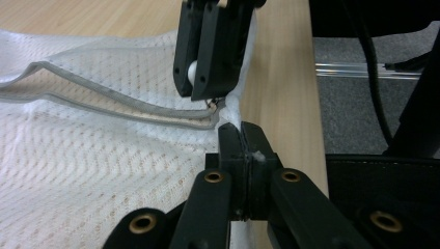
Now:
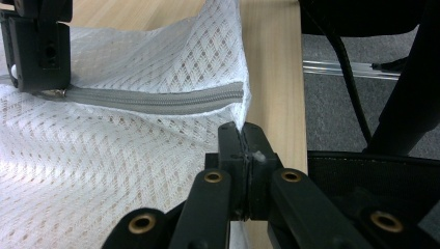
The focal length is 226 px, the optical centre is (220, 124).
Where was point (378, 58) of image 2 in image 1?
[390, 58]
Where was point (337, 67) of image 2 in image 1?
[349, 69]
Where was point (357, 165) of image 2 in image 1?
[377, 169]
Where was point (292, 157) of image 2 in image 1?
[308, 160]
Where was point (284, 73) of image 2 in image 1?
[296, 74]
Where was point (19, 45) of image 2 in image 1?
moved
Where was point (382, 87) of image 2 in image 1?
[397, 87]
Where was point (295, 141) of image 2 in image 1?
[311, 145]
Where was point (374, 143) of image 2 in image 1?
[395, 145]
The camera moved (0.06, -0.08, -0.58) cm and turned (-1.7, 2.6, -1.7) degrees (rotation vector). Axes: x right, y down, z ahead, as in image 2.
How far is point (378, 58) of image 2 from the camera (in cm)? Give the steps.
Same point in image 1: (390, 58)
Lens distortion: small
Corrected for the turn = (390, 58) rotated by (1.7, -2.6, 1.7) degrees = (378, 58)
Parallax in x = 378 − 378 = 0 px, too small to triangulate
Depth ≈ 136.5 cm
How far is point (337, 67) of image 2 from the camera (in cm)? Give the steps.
Same point in image 1: (349, 69)
Lens distortion: small
Corrected for the turn = (349, 69) rotated by (1.7, -2.6, 1.7) degrees = (338, 67)
Parallax in x = 338 − 337 = 1 px, too small to triangulate
Depth ≈ 124.0 cm
